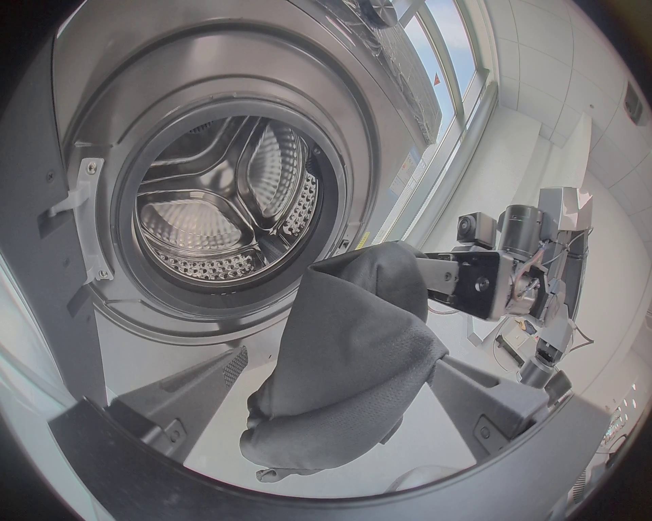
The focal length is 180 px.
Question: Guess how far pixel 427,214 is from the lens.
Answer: The depth is 184.8 cm.

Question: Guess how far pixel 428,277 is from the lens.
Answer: The depth is 12.6 cm.

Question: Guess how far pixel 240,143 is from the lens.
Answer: The depth is 35.5 cm.

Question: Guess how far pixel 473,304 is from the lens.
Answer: The depth is 10.5 cm.

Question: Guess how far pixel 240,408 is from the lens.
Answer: The depth is 36.4 cm.

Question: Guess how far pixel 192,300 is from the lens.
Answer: The depth is 23.1 cm.

